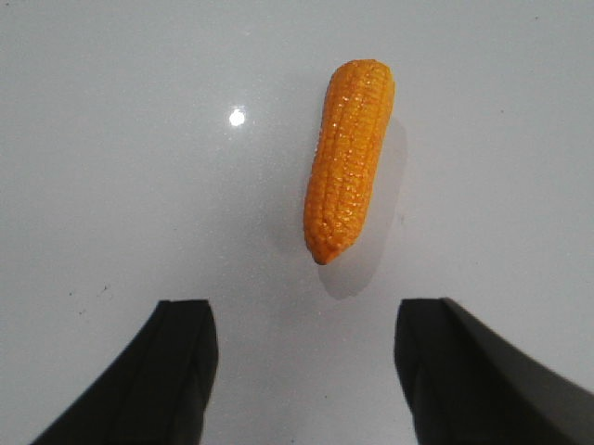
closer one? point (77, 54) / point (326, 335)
The nearer to the camera, of point (77, 54) and point (326, 335), is point (326, 335).

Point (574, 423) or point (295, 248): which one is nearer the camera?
In the depth comparison of point (574, 423) and point (295, 248), the closer one is point (574, 423).

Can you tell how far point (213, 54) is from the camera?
In this image, the depth of point (213, 54) is roughly 0.356 metres.

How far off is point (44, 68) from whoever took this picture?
Along the camera's viewing axis, point (44, 68) is 0.364 metres out.

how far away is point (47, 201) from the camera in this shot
The distance from the camera to point (47, 201) is 0.325 metres.

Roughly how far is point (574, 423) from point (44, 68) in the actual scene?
Taking depth into account, point (574, 423) and point (44, 68) are 0.407 metres apart.

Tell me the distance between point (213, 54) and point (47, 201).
From point (213, 54) to point (47, 201) it is 0.163 metres.

